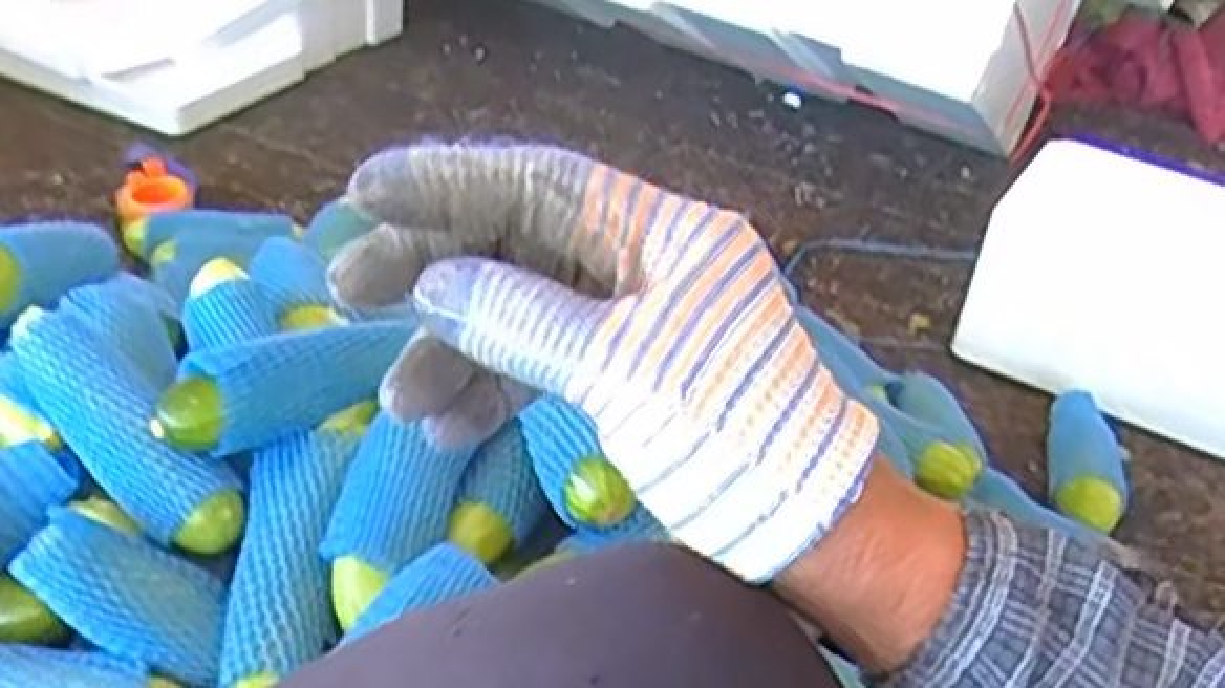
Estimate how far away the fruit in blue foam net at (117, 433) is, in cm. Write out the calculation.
Endpoints: (34, 307), (222, 552)
Real span: about 19.4 cm
Span in the image = sqrt((222 - 34)^2 + (552 - 307)^2) = 309 px
Focal length: about 1200 px
Depth = focal length * real span / span in the image = 1200 * 19.4 / 309 = 75.3 cm
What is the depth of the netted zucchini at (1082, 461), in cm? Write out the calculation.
Endpoints: (1082, 390), (1090, 527)
Real span: about 14.3 cm
Span in the image = sqrt((1090 - 1082)^2 + (527 - 390)^2) = 137 px
Depth = focal length * real span / span in the image = 1200 * 14.3 / 137 = 125.3 cm
